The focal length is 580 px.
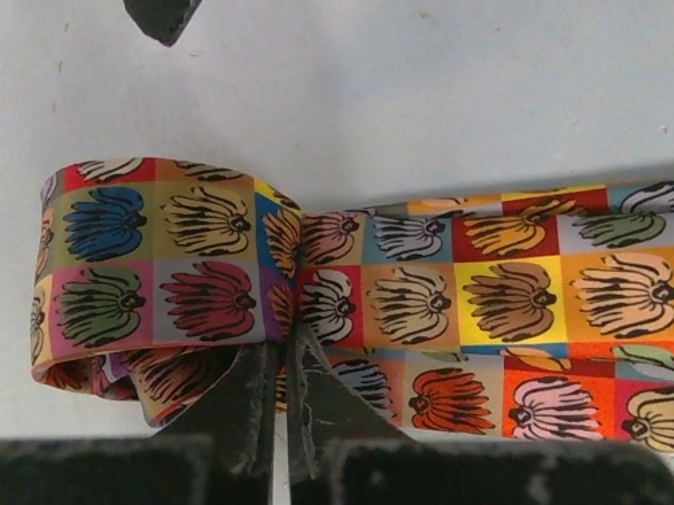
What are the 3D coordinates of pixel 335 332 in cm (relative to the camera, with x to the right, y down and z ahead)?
(-0.1, 1.9, 13.7)

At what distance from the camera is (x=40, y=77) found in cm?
20.3

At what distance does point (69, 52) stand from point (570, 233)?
6.95 inches

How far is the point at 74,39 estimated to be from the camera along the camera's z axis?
20.1 cm

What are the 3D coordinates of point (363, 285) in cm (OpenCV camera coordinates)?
(0.6, 0.8, 13.7)

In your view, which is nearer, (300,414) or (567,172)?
(300,414)

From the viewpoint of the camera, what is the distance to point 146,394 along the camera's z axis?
119mm

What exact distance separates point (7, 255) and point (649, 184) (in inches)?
7.76

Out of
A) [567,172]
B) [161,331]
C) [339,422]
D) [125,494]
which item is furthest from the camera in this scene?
[567,172]

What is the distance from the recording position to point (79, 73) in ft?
0.648

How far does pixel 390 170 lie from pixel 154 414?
0.086 meters

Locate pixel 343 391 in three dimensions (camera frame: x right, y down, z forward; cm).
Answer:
(0.1, 2.4, 9.7)

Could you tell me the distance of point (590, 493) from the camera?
0.108 ft

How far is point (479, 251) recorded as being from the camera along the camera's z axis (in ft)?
0.436

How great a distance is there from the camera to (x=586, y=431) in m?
0.124

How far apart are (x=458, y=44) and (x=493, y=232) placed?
0.056m

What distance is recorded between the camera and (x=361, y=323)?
136 mm

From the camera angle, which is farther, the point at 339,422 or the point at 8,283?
the point at 8,283

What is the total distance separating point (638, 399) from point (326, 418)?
0.242ft

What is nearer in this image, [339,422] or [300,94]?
[339,422]

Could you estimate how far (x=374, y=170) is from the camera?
0.518 feet

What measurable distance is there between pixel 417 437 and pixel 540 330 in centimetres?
3.7

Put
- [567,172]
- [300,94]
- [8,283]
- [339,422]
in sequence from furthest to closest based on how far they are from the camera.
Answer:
1. [8,283]
2. [300,94]
3. [567,172]
4. [339,422]
